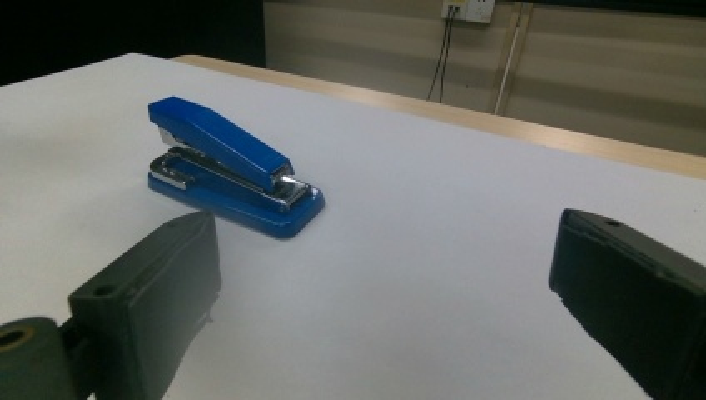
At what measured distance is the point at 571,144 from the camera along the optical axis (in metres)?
0.385

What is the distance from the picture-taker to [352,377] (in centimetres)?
15.7

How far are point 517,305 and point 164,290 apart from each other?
17.6 centimetres

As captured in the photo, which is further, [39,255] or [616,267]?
[39,255]

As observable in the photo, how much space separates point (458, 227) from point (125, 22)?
952mm

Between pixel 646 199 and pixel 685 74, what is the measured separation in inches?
48.18

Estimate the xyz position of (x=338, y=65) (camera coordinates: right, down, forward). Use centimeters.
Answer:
(-5.8, -56.7, 153.5)

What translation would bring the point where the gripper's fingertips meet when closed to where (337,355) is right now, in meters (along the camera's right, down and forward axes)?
(-0.016, 0.065, 0.053)

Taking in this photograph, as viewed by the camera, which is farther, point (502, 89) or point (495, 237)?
point (502, 89)

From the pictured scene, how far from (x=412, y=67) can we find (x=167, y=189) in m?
1.329

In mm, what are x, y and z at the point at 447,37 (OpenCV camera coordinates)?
(347, -594, 1323)

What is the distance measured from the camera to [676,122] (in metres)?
1.172

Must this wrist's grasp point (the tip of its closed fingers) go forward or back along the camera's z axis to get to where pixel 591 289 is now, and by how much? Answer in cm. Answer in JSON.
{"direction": "back", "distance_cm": 3.2}

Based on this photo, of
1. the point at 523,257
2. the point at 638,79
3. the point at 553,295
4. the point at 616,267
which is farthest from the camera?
the point at 638,79

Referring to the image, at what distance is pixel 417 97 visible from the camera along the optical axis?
1.483 meters

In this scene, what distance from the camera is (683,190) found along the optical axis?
275mm

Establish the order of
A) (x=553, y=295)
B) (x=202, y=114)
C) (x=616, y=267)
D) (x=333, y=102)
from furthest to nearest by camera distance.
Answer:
(x=333, y=102) > (x=202, y=114) > (x=553, y=295) > (x=616, y=267)

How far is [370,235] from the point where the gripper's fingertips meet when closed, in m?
0.120

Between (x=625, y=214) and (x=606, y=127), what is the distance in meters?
1.279

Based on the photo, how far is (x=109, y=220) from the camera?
237mm

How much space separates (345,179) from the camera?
0.927 ft

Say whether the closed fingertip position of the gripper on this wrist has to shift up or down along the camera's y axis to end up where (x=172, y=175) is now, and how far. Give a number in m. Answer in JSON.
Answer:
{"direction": "up", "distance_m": 0.023}

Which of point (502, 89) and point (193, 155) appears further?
point (502, 89)

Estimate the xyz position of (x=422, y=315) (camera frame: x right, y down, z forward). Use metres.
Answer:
(0.035, 0.059, 0.183)

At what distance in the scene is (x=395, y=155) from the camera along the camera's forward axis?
314 millimetres

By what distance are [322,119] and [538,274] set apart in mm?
249

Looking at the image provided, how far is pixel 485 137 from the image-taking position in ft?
1.131
